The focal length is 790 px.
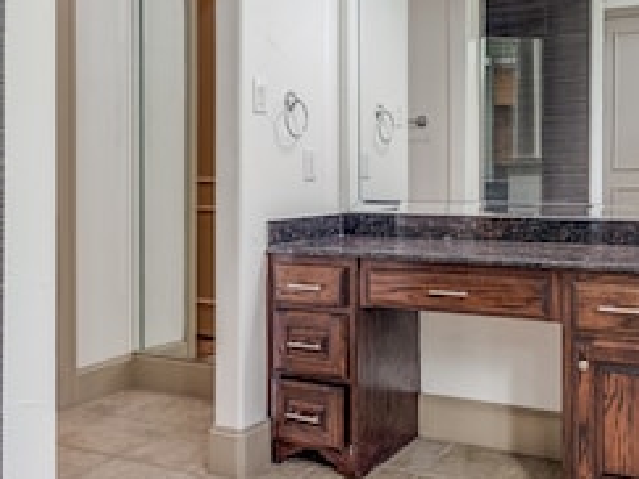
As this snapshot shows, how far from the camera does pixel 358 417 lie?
2716mm

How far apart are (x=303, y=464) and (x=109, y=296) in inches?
53.7

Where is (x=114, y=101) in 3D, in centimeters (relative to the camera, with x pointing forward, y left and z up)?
(369, 96, 66)

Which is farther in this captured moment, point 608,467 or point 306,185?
point 306,185

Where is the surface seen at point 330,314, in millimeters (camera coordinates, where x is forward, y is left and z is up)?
(2708, -41, -244)

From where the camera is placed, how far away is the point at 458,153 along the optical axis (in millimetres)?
2954

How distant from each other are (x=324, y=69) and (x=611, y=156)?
113 cm

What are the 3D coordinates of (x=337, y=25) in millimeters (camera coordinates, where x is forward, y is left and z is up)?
(3107, -78, 873)

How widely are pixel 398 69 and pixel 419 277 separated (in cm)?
92

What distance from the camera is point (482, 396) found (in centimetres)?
302

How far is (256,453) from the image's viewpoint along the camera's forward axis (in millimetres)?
2818

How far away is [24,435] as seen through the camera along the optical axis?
1998 millimetres

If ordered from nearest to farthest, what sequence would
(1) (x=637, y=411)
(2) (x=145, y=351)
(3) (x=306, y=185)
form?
1. (1) (x=637, y=411)
2. (3) (x=306, y=185)
3. (2) (x=145, y=351)

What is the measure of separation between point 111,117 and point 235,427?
1.66 m

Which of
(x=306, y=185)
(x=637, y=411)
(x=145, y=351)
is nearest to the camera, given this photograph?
(x=637, y=411)

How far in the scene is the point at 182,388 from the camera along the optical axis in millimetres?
3770

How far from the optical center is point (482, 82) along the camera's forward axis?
2886mm

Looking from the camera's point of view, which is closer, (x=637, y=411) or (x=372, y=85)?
(x=637, y=411)

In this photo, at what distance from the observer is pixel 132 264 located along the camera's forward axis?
150 inches

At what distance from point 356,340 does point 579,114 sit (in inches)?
43.6

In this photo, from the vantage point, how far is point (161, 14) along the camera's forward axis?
3.72 meters

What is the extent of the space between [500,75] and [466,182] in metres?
0.42
